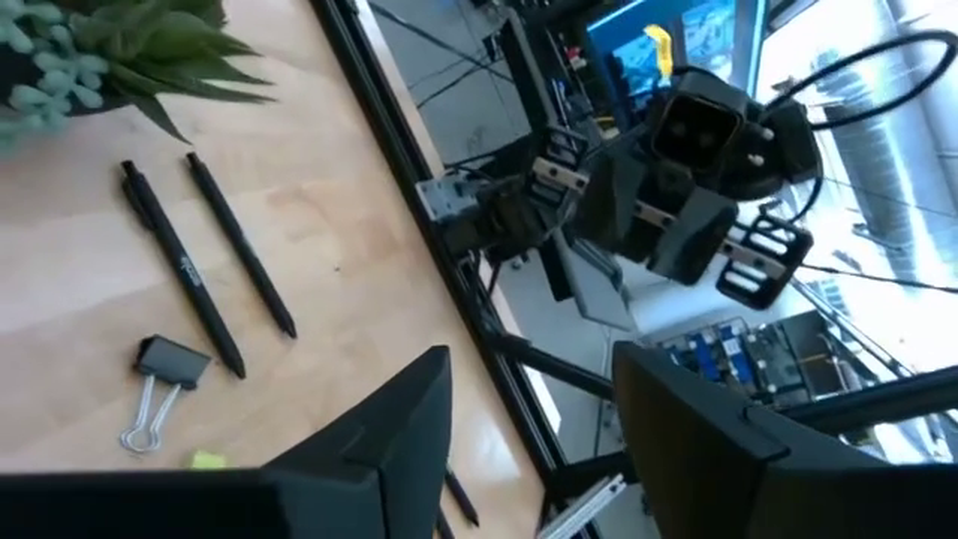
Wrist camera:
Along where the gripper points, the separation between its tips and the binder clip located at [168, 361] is 12.4 centimeters.
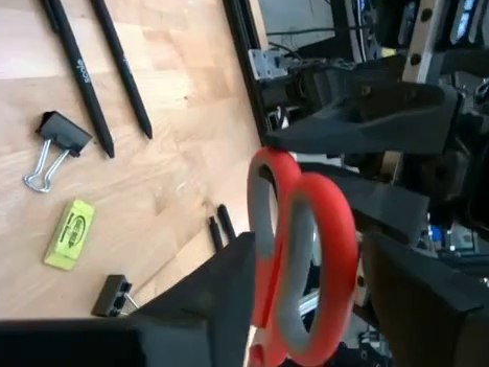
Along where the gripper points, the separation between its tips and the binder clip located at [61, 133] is 14.1 centimeters.
